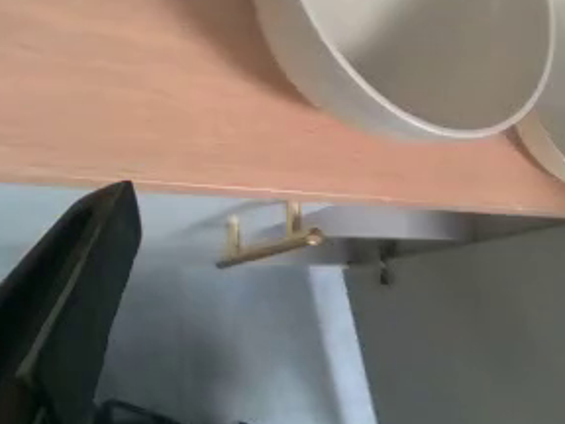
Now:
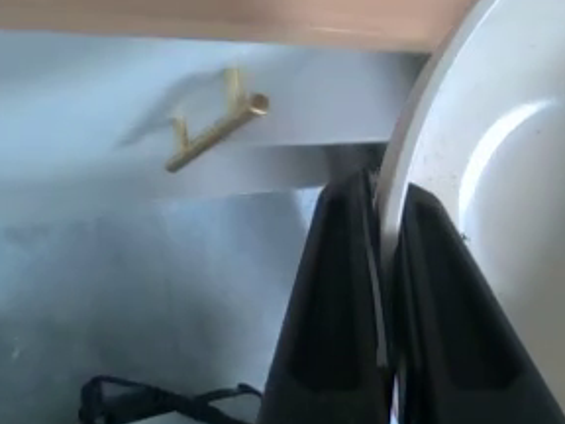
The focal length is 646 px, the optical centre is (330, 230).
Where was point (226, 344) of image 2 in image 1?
[234, 385]
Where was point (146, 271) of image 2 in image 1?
[167, 310]
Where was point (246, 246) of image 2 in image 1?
[262, 294]
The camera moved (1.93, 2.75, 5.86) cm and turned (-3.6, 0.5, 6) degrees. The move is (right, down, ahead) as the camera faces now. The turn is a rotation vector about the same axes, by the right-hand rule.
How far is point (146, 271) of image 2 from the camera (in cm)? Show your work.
Same point in image 1: (167, 310)
Lens distortion: small
With the camera's turn undone = (167, 310) rotated by (3.6, -0.5, -6) degrees = (169, 286)
Disparity in x = 169 − 146 = 23 px
Pixels from centre = 169 − 330 = -161 px
Depth = (focal length × move right − pixels from centre × move ahead) / disparity = (646 × 1.93 − (-161) × 5.86) / 23 = (1246.78 − (-943.46)) / 23 = 2190.24 / 23 = 95.2 cm
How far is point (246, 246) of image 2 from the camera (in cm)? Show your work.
Same point in image 1: (262, 294)
Lens distortion: small
With the camera's turn undone = (262, 294) rotated by (3.6, -0.5, -6) degrees = (262, 260)
Disparity in x = 262 − 246 = 16 px
Pixels from centre = 262 − 330 = -68 px
Depth = (focal length × move right − pixels from centre × move ahead) / disparity = (646 × 1.93 − (-68) × 5.86) / 16 = (1246.78 − (-398.48)) / 16 = 1645.26 / 16 = 102.8 cm
